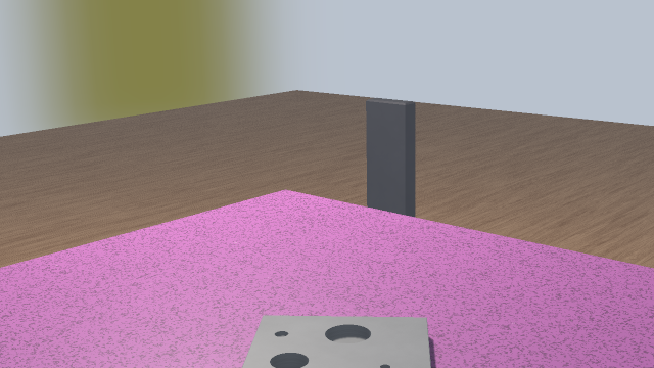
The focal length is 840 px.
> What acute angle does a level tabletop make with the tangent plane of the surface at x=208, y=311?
0°
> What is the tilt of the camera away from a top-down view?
76°
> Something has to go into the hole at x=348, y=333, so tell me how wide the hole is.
3.6 cm
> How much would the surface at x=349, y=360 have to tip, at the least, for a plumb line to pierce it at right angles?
0°
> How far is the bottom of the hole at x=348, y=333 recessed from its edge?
0.9 cm
